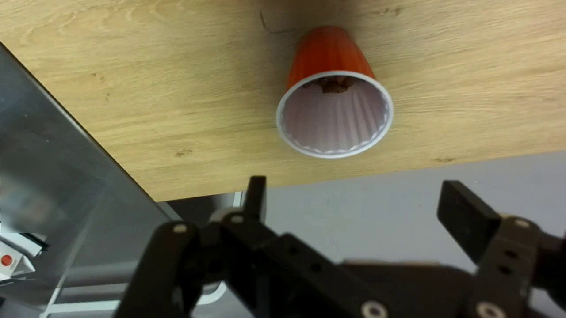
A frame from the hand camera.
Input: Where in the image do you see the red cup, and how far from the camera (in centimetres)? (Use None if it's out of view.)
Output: <330, 51>, 26.9 centimetres
